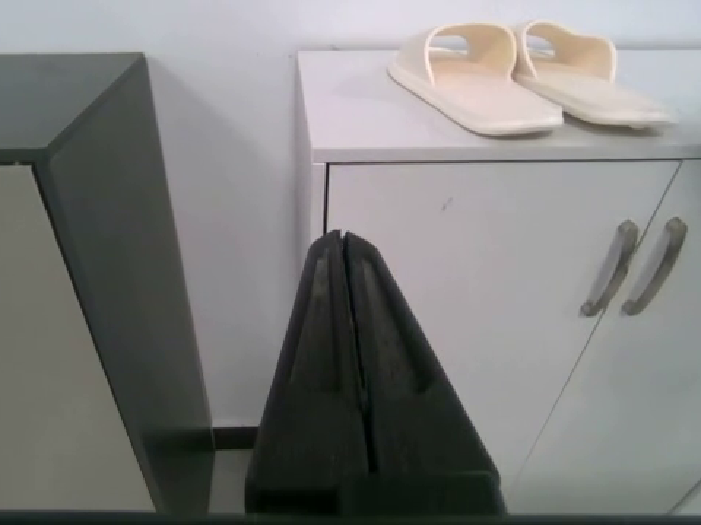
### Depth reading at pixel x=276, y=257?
67.2 cm

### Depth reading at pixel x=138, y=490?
52.3 cm

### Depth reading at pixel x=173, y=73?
52.0 cm

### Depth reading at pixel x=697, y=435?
57.0 cm

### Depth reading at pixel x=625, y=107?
34.7 cm

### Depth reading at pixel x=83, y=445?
46.4 cm

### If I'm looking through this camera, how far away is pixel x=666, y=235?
38.4 cm

